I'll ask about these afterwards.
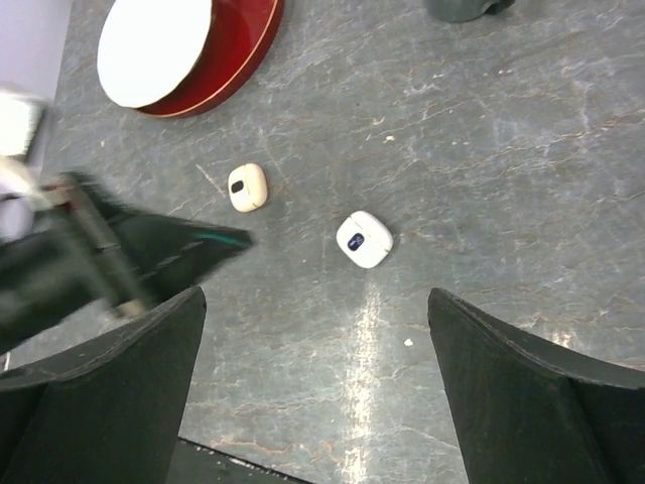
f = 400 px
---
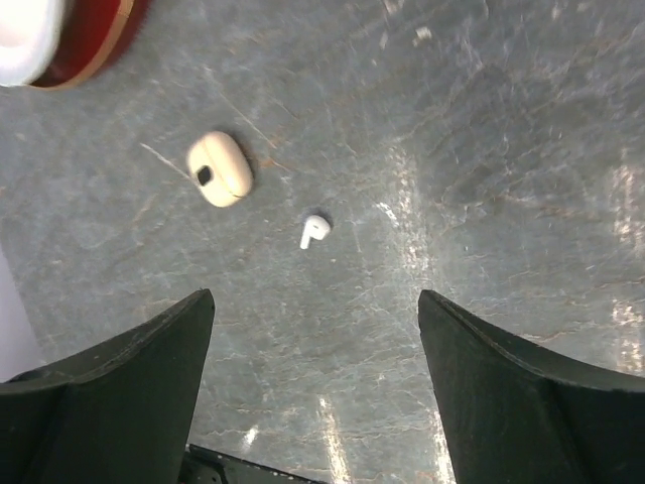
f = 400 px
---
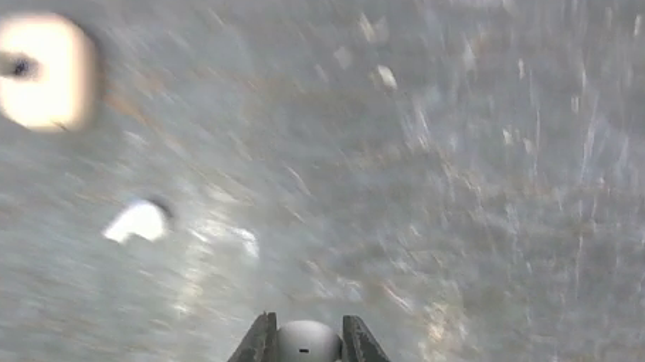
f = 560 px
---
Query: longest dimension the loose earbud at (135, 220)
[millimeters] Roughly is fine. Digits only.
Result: 32
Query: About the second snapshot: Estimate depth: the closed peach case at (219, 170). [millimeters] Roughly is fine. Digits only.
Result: 285
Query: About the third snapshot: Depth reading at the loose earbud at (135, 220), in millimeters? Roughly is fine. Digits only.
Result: 275
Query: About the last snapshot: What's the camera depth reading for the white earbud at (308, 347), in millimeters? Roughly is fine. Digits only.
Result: 132
